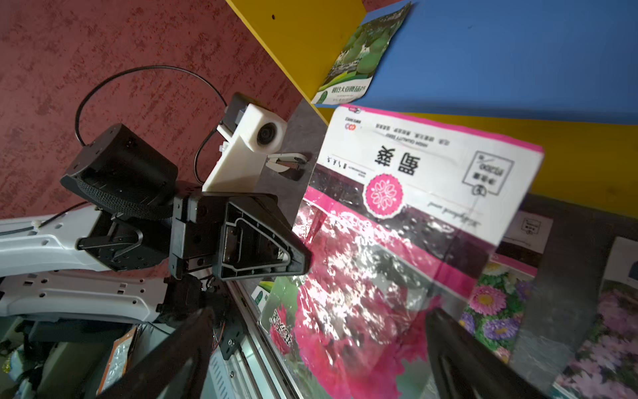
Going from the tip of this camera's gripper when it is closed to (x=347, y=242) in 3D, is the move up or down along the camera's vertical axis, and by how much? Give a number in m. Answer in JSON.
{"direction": "up", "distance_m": 0.023}

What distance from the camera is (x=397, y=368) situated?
0.371 feet

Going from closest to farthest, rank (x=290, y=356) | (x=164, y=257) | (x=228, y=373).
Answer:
(x=290, y=356) → (x=164, y=257) → (x=228, y=373)

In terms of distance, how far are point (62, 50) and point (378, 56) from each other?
64.6cm

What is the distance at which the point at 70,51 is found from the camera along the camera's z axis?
474 mm

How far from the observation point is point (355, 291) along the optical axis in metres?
0.131

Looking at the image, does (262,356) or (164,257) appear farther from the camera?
(262,356)

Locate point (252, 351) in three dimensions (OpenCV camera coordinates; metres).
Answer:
(-0.119, 0.279, 0.428)

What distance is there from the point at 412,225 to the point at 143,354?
86.9cm

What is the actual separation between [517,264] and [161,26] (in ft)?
2.687

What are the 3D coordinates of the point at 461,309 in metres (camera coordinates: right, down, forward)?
(0.066, 0.047, 0.100)

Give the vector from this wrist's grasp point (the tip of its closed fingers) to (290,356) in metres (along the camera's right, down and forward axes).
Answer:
(-0.017, 0.056, 0.062)

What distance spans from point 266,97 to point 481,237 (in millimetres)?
771

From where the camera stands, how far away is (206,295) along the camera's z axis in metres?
0.498

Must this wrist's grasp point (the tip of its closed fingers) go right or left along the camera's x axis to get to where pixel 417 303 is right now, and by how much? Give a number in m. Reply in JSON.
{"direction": "right", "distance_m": 0.050}

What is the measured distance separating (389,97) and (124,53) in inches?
24.55

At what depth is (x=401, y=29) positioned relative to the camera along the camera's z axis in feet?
1.103

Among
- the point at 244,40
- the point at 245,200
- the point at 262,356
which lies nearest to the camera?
the point at 245,200

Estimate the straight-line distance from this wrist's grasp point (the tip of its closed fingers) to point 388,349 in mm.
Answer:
49

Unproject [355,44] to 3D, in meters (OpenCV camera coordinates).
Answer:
(0.072, -0.245, 0.391)

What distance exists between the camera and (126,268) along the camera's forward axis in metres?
0.257

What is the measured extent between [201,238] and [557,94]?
0.999 ft

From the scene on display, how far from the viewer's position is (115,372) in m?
0.638

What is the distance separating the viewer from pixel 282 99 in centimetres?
79.3

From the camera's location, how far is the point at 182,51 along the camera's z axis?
589 millimetres

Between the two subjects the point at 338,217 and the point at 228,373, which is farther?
the point at 228,373
